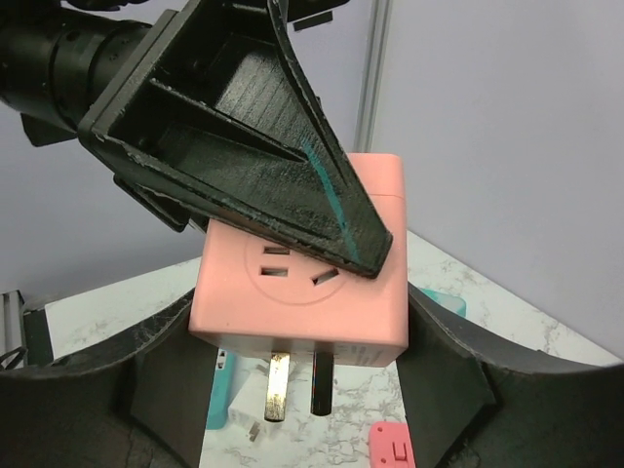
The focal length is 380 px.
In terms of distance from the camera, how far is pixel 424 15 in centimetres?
69.2

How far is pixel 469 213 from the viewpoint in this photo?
732 millimetres

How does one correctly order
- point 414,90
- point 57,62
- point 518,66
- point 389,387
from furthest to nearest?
point 414,90 > point 518,66 > point 389,387 > point 57,62

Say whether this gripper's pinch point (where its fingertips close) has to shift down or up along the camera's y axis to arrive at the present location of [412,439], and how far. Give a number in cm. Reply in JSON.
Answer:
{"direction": "down", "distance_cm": 4.0}

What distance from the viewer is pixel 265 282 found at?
10.6 centimetres

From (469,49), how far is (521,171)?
0.23 metres

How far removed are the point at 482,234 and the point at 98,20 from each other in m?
0.70

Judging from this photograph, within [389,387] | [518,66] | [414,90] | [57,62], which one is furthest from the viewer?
[414,90]

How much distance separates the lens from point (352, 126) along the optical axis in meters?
0.88

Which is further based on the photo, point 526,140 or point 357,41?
point 357,41

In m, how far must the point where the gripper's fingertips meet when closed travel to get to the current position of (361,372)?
0.42

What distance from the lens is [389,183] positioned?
11.7 centimetres

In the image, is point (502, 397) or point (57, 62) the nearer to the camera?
point (502, 397)

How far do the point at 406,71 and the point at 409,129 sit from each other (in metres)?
0.11

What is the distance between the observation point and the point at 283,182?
106mm

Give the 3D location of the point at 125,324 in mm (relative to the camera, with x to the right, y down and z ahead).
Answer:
(-282, 136, 578)

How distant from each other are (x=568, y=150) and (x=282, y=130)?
0.61 meters

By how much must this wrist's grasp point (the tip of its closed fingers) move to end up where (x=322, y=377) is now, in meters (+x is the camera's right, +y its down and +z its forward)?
(0.006, 0.023, -0.032)

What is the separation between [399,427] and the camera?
0.45 meters

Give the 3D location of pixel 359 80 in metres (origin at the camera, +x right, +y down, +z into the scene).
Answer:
(0.107, -0.337, 0.828)

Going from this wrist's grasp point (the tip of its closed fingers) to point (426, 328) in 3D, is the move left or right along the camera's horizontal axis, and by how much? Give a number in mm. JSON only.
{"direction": "right", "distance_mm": 32}

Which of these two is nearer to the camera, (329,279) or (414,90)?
(329,279)

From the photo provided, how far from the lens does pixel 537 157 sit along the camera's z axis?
0.60m

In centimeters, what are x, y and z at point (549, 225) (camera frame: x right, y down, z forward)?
(39.0, -1.5, 61.6)

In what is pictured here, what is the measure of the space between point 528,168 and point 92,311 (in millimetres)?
738

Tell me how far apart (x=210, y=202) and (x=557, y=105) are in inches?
24.79

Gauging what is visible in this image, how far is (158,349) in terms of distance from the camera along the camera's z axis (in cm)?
8.6
